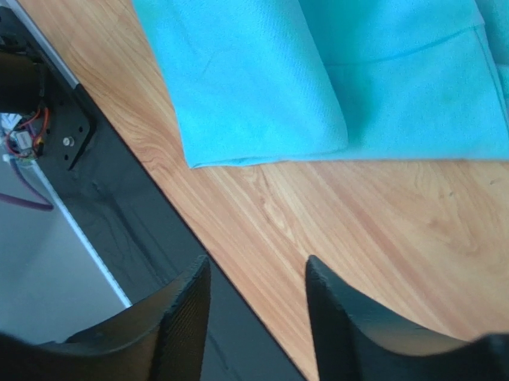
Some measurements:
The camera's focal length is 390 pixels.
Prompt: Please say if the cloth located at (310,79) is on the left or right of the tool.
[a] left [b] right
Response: b

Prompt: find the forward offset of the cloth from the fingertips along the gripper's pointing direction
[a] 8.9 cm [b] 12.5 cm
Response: b

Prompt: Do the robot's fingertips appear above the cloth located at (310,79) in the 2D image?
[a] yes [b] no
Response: b

